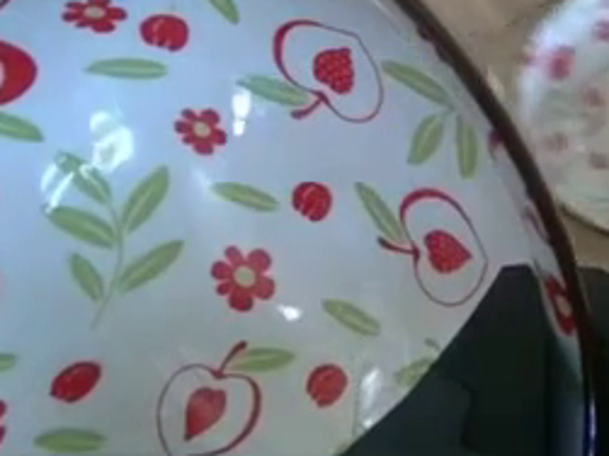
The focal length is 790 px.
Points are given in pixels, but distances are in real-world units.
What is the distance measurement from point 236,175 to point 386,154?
0.100ft

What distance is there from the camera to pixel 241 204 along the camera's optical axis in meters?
0.147

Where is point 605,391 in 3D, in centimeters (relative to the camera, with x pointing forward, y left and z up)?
(7.8, -3.1, -1.7)

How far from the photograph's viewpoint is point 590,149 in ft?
1.236

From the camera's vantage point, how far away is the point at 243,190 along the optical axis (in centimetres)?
14.6

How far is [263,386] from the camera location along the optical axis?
0.151m

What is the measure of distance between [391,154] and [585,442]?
0.193 feet

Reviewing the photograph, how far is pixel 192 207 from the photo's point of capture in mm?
151

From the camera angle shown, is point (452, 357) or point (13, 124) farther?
point (13, 124)

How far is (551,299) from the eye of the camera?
0.303 feet

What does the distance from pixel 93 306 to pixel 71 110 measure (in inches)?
1.43

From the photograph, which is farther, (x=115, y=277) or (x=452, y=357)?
(x=115, y=277)

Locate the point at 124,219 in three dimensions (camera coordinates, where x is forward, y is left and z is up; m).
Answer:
(0.155, 0.032, 0.002)

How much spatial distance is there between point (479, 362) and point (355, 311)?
2.63 inches

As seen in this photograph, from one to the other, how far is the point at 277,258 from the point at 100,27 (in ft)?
0.162

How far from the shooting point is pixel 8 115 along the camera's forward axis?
0.152 meters

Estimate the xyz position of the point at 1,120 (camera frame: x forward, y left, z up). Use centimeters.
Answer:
(15.2, 5.2, 1.9)

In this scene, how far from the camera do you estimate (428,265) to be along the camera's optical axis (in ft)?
0.421

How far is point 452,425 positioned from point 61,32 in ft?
0.354

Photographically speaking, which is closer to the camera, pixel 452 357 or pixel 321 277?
pixel 452 357

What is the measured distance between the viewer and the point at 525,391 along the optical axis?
2.71 inches
